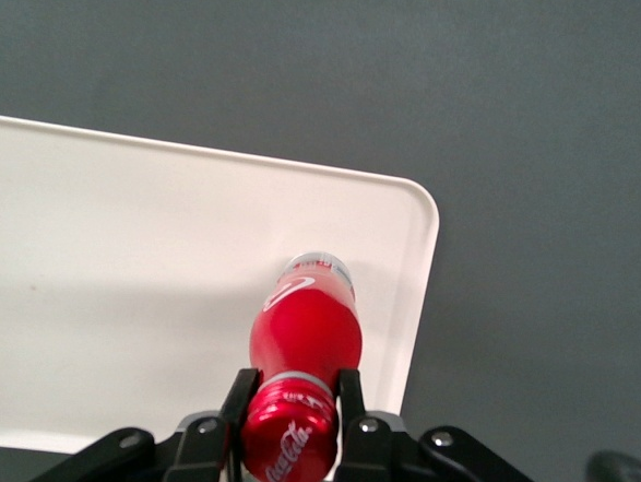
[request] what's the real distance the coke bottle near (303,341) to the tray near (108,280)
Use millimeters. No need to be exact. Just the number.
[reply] 237
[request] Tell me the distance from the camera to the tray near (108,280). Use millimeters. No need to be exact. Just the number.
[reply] 327
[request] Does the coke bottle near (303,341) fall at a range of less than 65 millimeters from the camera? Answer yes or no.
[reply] no
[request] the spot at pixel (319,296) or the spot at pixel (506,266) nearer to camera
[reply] spot at pixel (319,296)
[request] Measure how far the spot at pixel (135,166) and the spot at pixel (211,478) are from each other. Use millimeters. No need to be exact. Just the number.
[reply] 276
